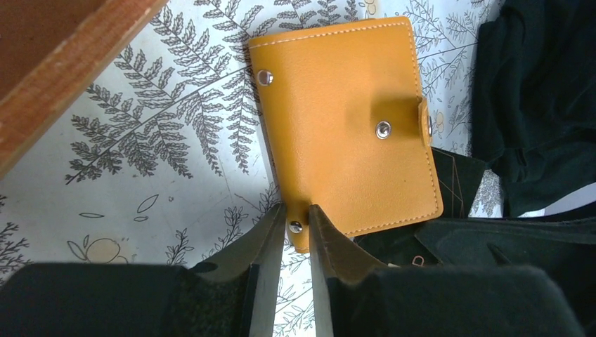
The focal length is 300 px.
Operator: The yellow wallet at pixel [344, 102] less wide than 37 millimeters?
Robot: nope
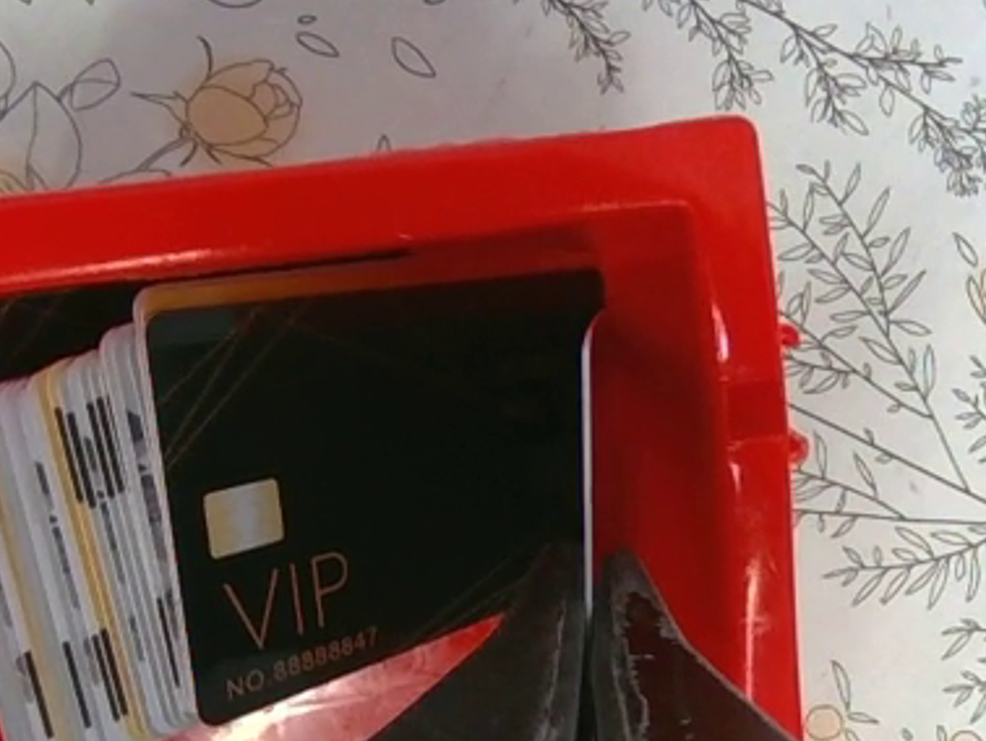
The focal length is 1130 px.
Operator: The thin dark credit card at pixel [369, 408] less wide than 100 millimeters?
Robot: yep
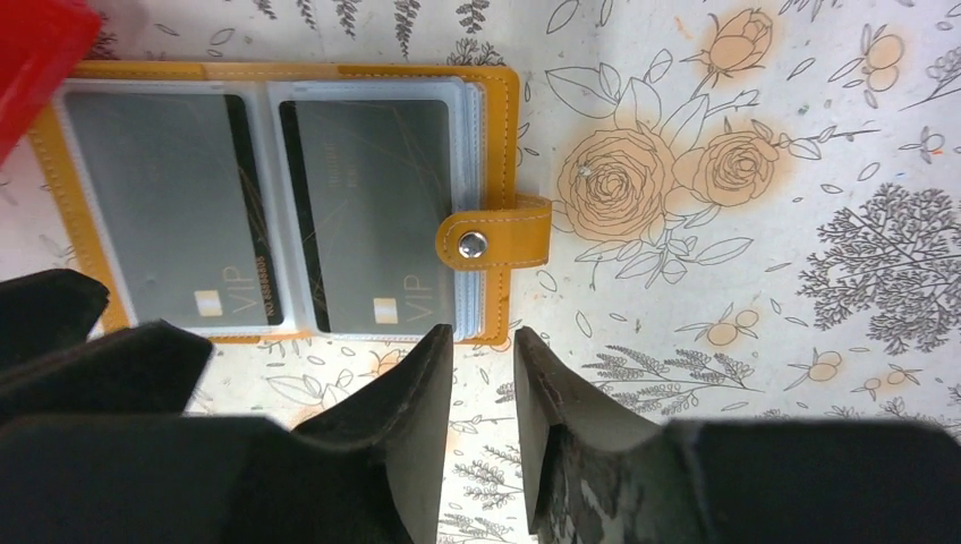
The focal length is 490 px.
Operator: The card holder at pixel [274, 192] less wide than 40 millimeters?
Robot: nope
